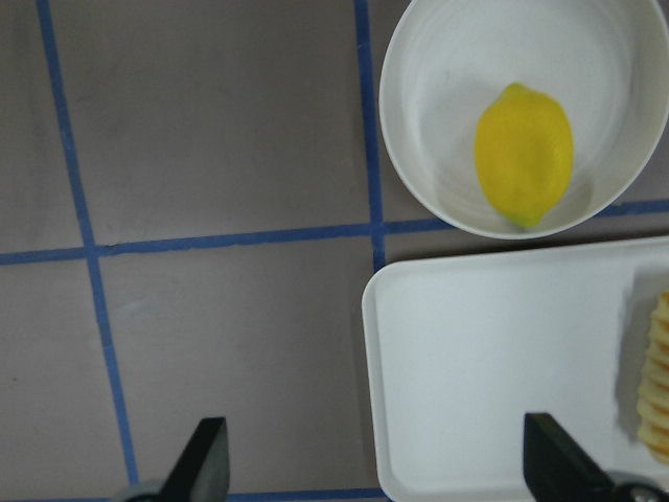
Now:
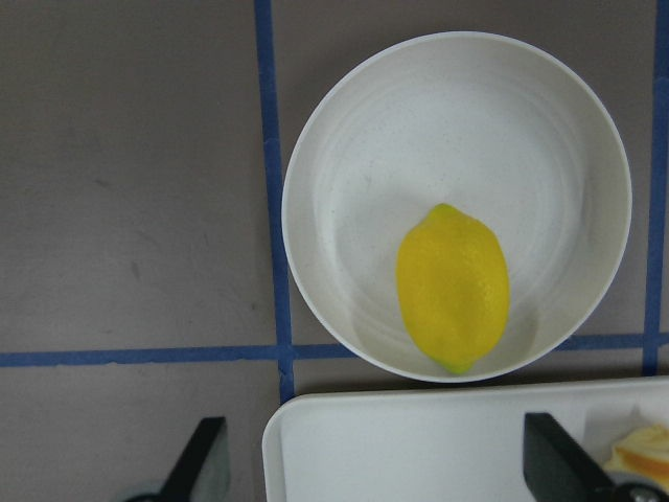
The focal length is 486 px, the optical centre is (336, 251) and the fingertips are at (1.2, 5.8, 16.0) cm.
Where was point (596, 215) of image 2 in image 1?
[642, 92]
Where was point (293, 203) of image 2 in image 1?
[388, 93]
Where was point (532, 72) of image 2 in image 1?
out of view
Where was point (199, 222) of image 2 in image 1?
[304, 119]
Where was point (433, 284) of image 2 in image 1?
[511, 144]
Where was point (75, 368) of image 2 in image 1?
[205, 251]
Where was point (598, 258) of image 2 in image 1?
[645, 128]
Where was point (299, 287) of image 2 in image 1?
[393, 162]
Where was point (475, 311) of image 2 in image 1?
[546, 163]
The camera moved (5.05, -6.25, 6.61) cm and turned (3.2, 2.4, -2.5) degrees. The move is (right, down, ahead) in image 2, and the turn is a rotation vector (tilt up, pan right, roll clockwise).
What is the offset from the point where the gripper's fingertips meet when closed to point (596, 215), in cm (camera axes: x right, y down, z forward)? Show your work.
Match in image 1: (642, 92)
Lens distortion: small
Corrected for the turn = (642, 92) rotated by (-3.2, -2.4, 2.5) degrees = (616, 137)
Disparity in y = 137 - 215 = -78 px
Pixels from centre = 137 - 251 = -114 px
Depth = (focal length * move down - pixels from centre * move ahead) / disparity = (486 * (-6.25) - (-114) * 6.61) / (-78) = (-3037.5 - (-753.54)) / (-78) = -2283.96 / (-78) = 29.3 cm
Right of the camera = (x - centre x) * depth / focal length = (596 - 336) * 29.3 / 486 = 15.7 cm
Down from the camera = (y - centre y) * depth / focal length = (215 - 251) * 29.3 / 486 = -2.2 cm
From the fingertips = (right, down, depth) - fingertips = (15.7, -2.2, 29.3) - (1.2, 5.8, 16.0) = (14.5, -8.0, 13.3) cm
Between the fingers? no
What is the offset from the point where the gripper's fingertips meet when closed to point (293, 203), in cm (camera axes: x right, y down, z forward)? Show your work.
Match in image 1: (388, 93)
Lens distortion: small
Corrected for the turn = (388, 93) rotated by (-3.2, -2.4, 2.5) degrees = (373, 125)
Disparity in x = 373 - 293 = 80 px
Pixels from centre = 373 - 336 = 37 px
Depth = (focal length * move right - pixels from centre * move ahead) / disparity = (486 * 5.05 - 37 * 6.61) / 80 = (2454.3 - 244.57) / 80 = 2209.73 / 80 = 27.6 cm
Right of the camera = (x - centre x) * depth / focal length = (293 - 336) * 27.6 / 486 = -2.4 cm
Down from the camera = (y - centre y) * depth / focal length = (203 - 251) * 27.6 / 486 = -2.7 cm
From the fingertips = (right, down, depth) - fingertips = (-2.4, -2.7, 27.6) - (1.2, 5.8, 16.0) = (-3.6, -8.5, 11.6) cm
Between the fingers? no
